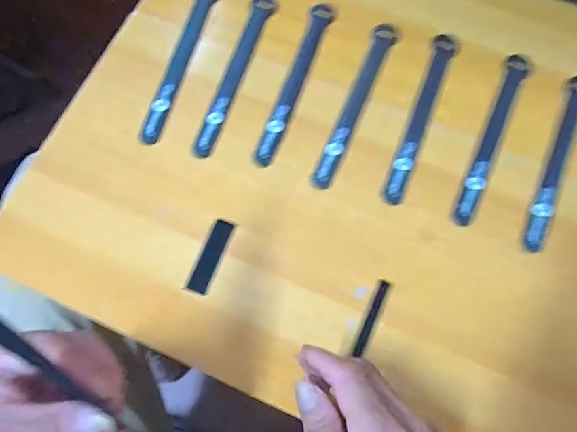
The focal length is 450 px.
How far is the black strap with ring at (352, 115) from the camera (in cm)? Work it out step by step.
Endpoints: (390, 25), (314, 187)
True span ~ 17.2 cm
Span in the image = sqrt((390 - 314)**2 + (187 - 25)**2) = 179 px
Depth = focal length * true span / span in the image = 450 * 17.2 / 179 = 43.2 cm
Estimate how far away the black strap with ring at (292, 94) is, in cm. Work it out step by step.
Endpoints: (326, 4), (257, 165)
True span ~ 17.0 cm
Span in the image = sqrt((326 - 257)**2 + (165 - 4)**2) = 175 px
Depth = focal length * true span / span in the image = 450 * 17.0 / 175 = 43.7 cm
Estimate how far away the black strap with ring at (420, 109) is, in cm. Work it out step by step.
Endpoints: (449, 35), (391, 204)
True span ~ 17.0 cm
Span in the image = sqrt((449 - 391)**2 + (204 - 35)**2) = 179 px
Depth = focal length * true span / span in the image = 450 * 17.0 / 179 = 42.7 cm
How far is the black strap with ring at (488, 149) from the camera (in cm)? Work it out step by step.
Endpoints: (522, 56), (461, 226)
True span ~ 17.0 cm
Span in the image = sqrt((522 - 461)**2 + (226 - 56)**2) = 181 px
Depth = focal length * true span / span in the image = 450 * 17.0 / 181 = 42.3 cm
